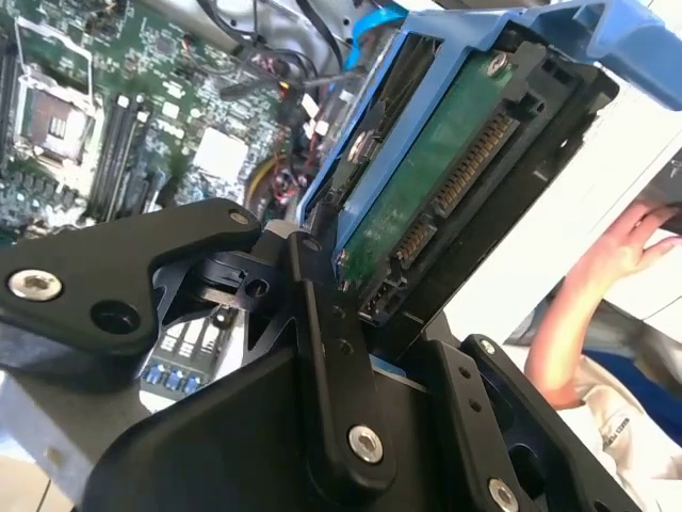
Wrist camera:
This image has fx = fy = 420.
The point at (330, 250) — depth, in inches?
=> Estimated at 4.6 in.
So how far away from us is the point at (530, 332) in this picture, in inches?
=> Maybe 36.5 in.
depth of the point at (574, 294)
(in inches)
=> It's 27.3 in away.
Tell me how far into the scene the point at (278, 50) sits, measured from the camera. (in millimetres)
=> Roughly 390 mm from the viewpoint.
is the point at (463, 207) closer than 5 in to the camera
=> Yes.
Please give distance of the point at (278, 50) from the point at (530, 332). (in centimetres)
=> 80.2 cm
